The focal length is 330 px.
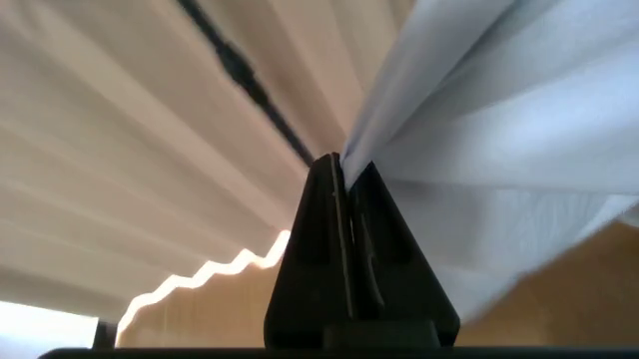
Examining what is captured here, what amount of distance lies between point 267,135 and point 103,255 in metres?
0.748

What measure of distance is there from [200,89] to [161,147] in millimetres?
210

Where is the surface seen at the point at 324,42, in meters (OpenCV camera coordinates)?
(0.019, -0.268, 0.651)

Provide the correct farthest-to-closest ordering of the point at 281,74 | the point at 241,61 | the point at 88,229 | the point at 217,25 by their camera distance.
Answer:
1. the point at 88,229
2. the point at 281,74
3. the point at 217,25
4. the point at 241,61

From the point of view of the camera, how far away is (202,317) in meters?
1.296

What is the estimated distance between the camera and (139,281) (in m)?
1.307

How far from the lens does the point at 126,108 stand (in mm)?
658

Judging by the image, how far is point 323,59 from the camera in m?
0.685

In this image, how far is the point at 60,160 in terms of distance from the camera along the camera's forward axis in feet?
2.320

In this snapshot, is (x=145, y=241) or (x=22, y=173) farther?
(x=145, y=241)

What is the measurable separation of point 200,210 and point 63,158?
0.358 metres

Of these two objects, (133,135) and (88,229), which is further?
(88,229)

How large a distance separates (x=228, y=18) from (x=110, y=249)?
900 mm

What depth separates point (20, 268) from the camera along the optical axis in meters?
1.010

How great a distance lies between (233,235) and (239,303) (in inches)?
13.01

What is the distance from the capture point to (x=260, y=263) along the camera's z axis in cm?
130.1

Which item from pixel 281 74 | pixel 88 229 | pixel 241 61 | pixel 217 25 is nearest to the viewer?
pixel 241 61

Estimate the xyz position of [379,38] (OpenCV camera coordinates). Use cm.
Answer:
(11.7, -25.1, 59.1)

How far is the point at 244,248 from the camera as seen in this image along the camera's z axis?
46.10 inches

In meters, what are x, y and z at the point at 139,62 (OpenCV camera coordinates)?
(-0.304, -0.199, 0.565)

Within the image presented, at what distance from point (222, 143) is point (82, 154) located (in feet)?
0.959

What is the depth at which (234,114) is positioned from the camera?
0.737 metres
